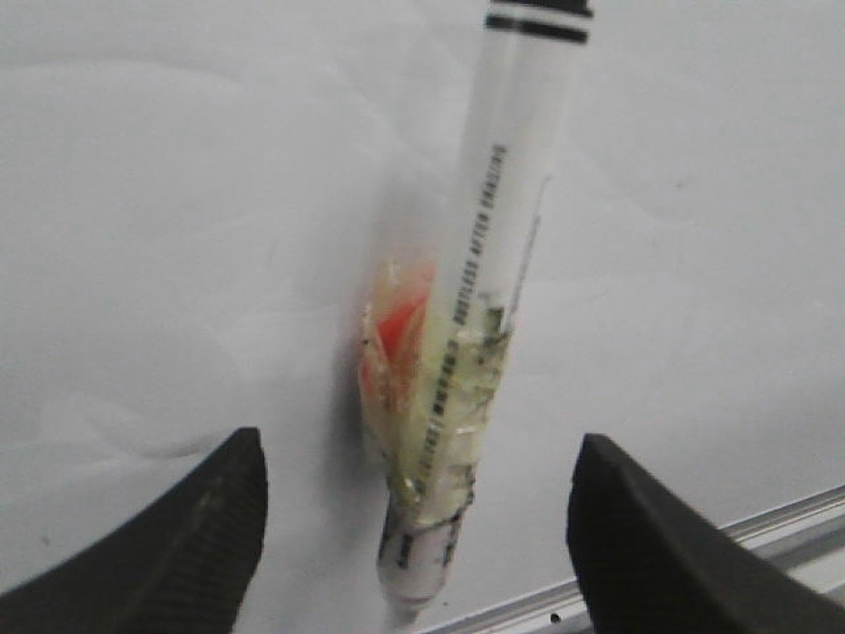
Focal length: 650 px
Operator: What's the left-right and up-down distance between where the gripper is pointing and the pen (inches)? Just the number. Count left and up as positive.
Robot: (-0.1, 1.2)
